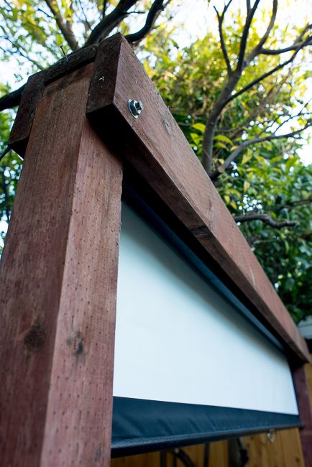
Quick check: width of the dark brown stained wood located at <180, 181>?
15 cm

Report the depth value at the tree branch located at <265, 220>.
323 cm

